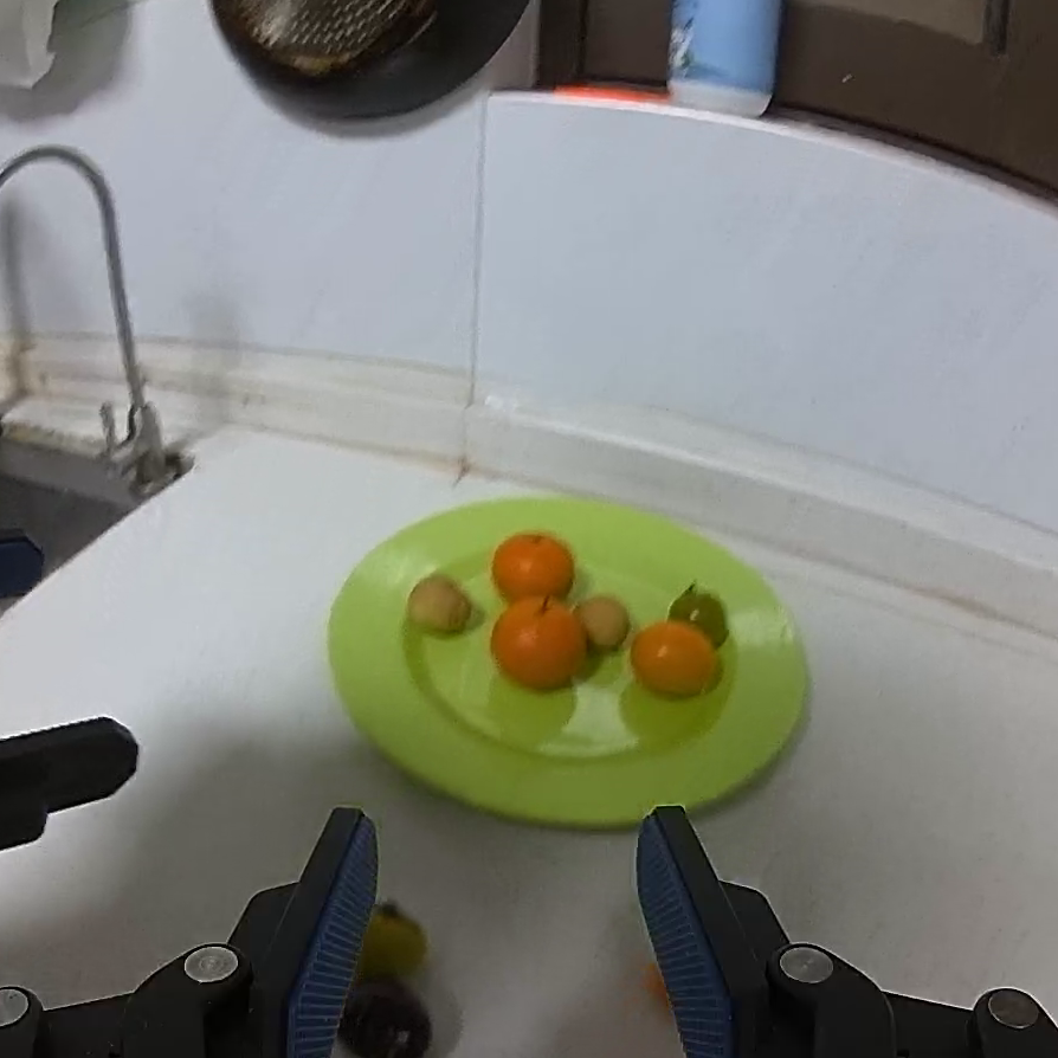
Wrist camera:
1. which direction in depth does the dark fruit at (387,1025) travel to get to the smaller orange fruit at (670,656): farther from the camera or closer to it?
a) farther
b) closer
a
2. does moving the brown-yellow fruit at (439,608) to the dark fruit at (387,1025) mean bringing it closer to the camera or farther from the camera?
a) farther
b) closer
b
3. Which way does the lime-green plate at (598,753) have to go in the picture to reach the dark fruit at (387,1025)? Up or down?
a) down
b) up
a
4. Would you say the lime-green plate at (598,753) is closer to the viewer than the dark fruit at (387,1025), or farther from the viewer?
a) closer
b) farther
b
